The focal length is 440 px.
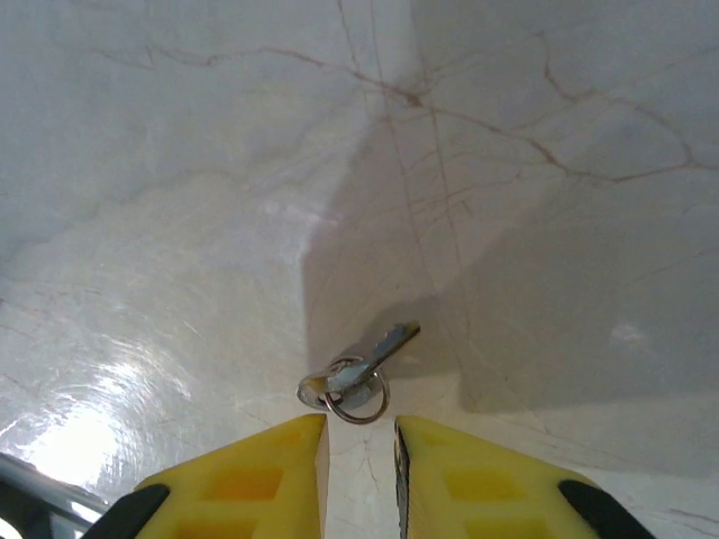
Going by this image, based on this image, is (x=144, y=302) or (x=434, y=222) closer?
(x=434, y=222)

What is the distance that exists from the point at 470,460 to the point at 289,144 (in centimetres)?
6.1

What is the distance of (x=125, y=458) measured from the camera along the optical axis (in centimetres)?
13.2

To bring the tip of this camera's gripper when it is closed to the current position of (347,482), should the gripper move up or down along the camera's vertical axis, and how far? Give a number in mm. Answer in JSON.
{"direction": "down", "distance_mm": 18}

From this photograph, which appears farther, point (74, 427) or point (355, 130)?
point (74, 427)

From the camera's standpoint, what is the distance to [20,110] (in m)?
0.09

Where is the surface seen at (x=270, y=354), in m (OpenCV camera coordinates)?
(-0.019, 0.019, 0.099)

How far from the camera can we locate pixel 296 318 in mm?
92

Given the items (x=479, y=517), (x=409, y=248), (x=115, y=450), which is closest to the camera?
(x=479, y=517)

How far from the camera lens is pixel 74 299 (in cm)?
10.8

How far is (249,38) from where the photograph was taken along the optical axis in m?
0.07

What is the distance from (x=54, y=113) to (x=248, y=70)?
0.144 ft

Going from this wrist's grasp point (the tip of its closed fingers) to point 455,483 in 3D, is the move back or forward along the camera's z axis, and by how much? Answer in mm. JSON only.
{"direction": "back", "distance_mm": 21}

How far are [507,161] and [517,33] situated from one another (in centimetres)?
1.8

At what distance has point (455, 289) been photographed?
0.08 m

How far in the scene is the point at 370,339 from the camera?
9.0 centimetres

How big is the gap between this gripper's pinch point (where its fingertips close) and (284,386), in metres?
0.02

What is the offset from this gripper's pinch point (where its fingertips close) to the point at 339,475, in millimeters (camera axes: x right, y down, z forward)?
(-5, 16, 17)

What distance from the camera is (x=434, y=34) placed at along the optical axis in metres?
0.06

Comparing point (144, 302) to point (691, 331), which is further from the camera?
point (144, 302)

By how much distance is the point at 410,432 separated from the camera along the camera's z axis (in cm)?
8.0

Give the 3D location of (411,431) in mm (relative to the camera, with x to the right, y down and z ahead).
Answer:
(11, 29, 81)

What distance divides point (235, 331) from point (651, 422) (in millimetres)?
85

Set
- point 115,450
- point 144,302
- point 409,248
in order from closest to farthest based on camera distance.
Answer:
point 409,248 → point 144,302 → point 115,450

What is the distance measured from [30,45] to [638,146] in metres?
0.10

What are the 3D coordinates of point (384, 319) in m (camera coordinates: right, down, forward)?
(0.006, 0.009, 0.087)
